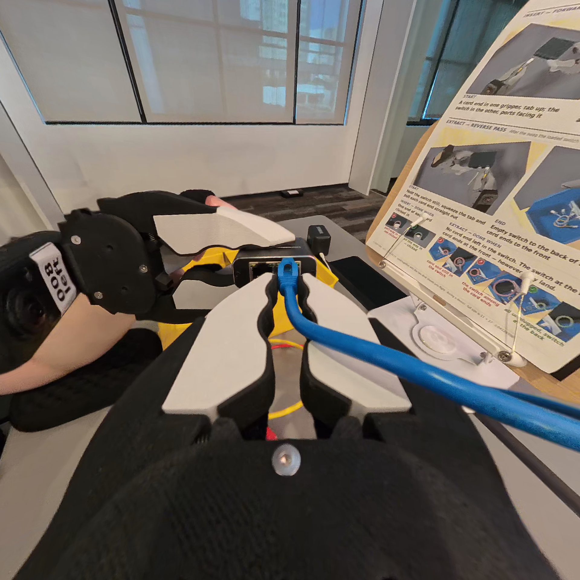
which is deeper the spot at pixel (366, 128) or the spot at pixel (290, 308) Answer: The spot at pixel (366, 128) is further away.
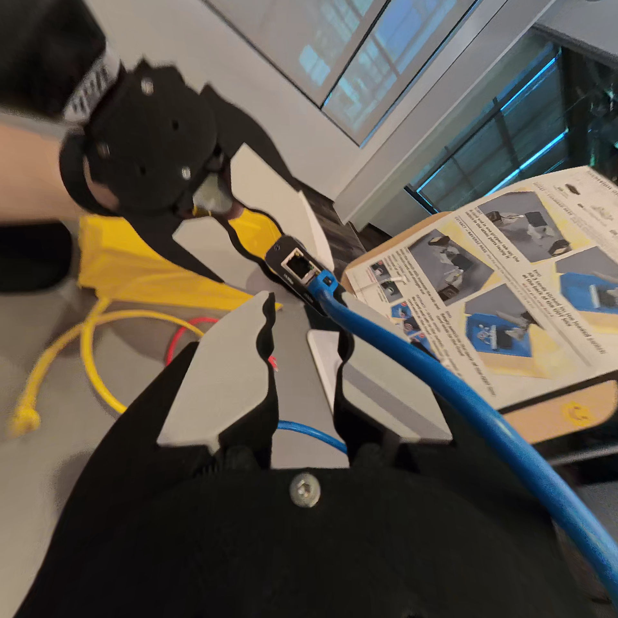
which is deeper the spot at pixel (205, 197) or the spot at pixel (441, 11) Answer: The spot at pixel (441, 11) is further away.
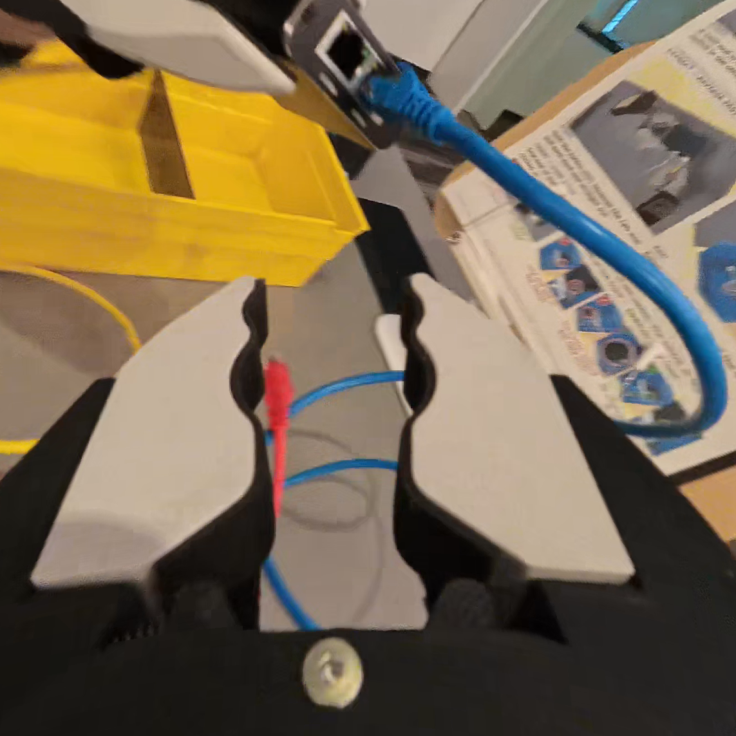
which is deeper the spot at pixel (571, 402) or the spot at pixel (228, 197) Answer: The spot at pixel (228, 197) is further away.
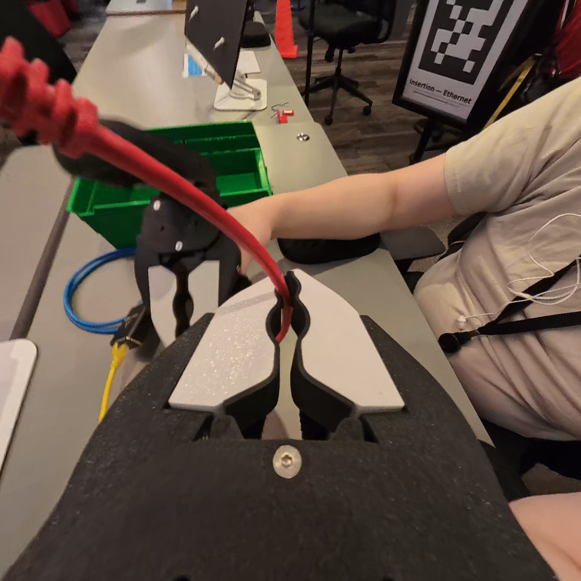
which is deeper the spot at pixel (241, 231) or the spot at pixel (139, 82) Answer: The spot at pixel (139, 82) is further away.
